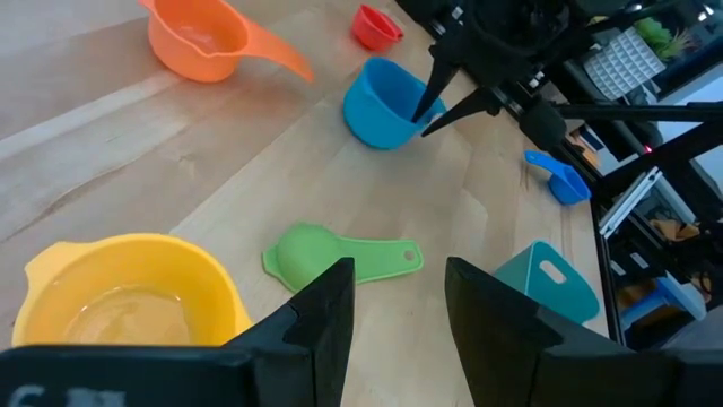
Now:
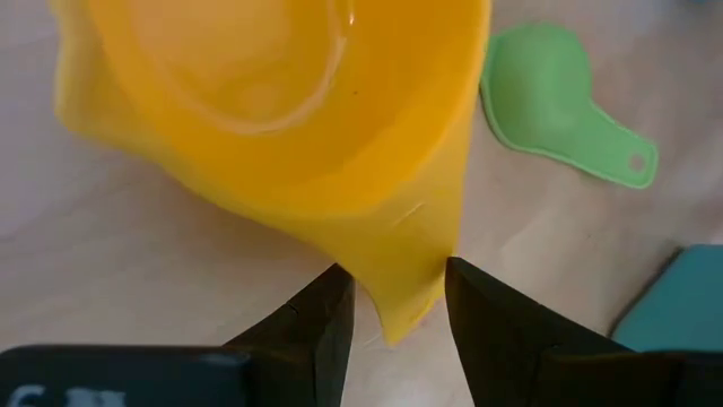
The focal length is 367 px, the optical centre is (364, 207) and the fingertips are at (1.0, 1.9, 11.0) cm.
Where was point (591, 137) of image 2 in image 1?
[369, 258]
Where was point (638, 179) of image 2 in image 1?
[416, 263]
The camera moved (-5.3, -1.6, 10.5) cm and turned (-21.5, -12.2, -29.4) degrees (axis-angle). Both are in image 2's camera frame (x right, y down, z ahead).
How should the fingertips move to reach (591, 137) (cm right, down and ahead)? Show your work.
Same point in image 1: (369, 258)
Lens distortion: small
Without the rotation = (369, 258) rotated by (21.5, 12.2, 29.4) degrees = (456, 140)
Parallax in x = 456 − 591 = -135 px
Pixels from centre = 456 − 364 = 92 px
Depth = (focal length × move right − pixels from centre × move ahead) ÷ parallax = (367 × (-5.3) − 92 × 10.5) ÷ (-135) = (-1945.1 − 966) ÷ (-135) = -2911.1 ÷ (-135) = 21.6 cm
Right of the camera ≈ 13.5 cm
Down from the camera ≈ -4.2 cm
From the fingertips = (right, down, depth) − fingertips = (13.5, -4.2, 21.6) − (1.0, 1.9, 11.0) = (12.5, -6.1, 10.6) cm
Would closing now pinch that exact spot? no
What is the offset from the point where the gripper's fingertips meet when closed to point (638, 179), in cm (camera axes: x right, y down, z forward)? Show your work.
Same point in image 1: (416, 263)
Lens distortion: small
Without the rotation = (416, 263) rotated by (21.5, 12.2, 29.4) degrees = (496, 169)
Parallax in x = 496 − 638 = -142 px
Pixels from centre = 496 − 364 = 132 px
Depth = (focal length × move right − pixels from centre × move ahead) ÷ parallax = (367 × (-5.3) − 132 × 10.5) ÷ (-142) = (-1945.1 − 1386) ÷ (-142) = -3331.1 ÷ (-142) = 23.5 cm
Right of the camera ≈ 17.8 cm
Down from the camera ≈ -1.8 cm
From the fingertips = (right, down, depth) − fingertips = (17.8, -1.8, 23.5) − (1.0, 1.9, 11.0) = (16.8, -3.7, 12.5) cm
Would closing now pinch that exact spot? no
